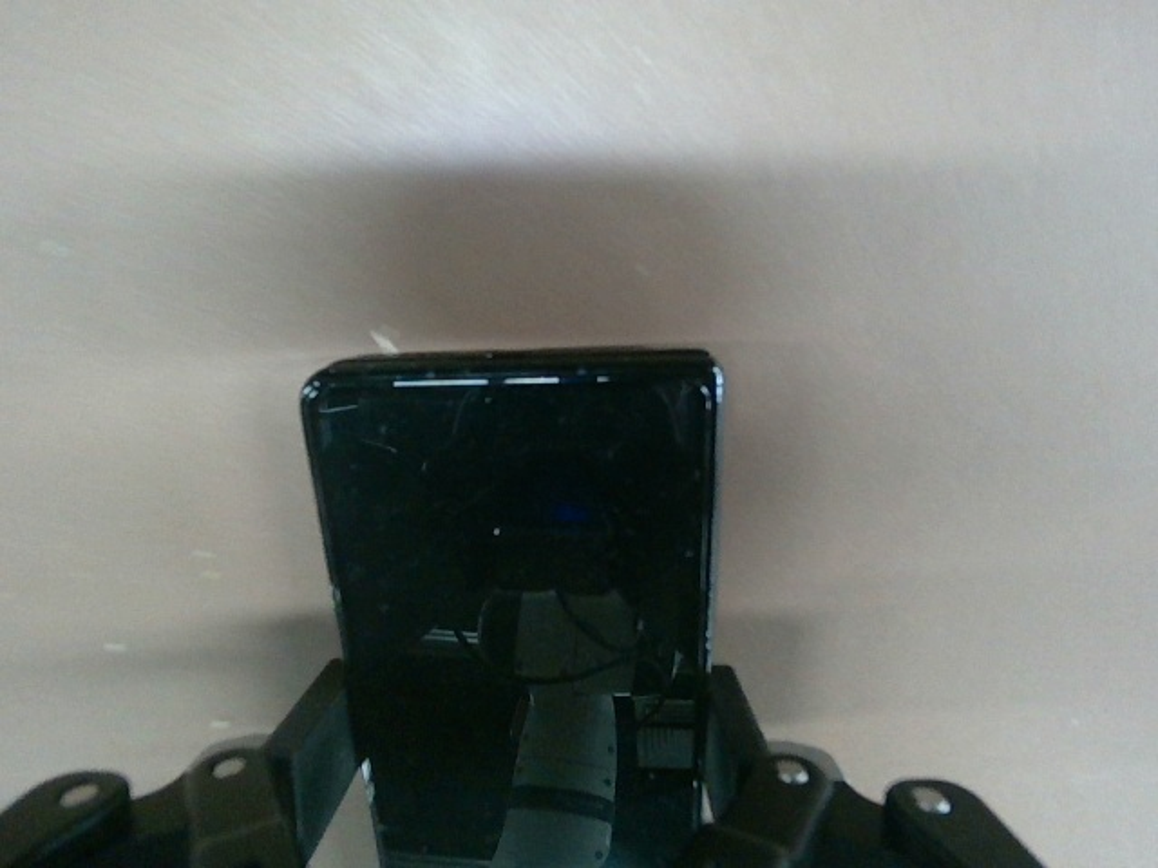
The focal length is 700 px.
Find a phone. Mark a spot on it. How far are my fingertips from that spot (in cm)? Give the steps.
Where the fingertips would meet: pixel (537, 691), depth: about 16.4 cm
Phone: pixel (516, 501), depth: about 11.8 cm
Forward = object depth - fingertip depth = 11.8 - 16.4 = -4.6 cm
Right of the fingertips: about 0.0 cm
Down from the fingertips: about -4.9 cm
Total distance = sqrt(forward^2 + right^2 + down^2) = sqrt((-4.6)^2 + 0.0^2 + (-4.9)^2) = 6.7 cm
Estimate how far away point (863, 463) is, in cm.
13.8
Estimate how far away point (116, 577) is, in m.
0.14
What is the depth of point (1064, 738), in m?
0.17
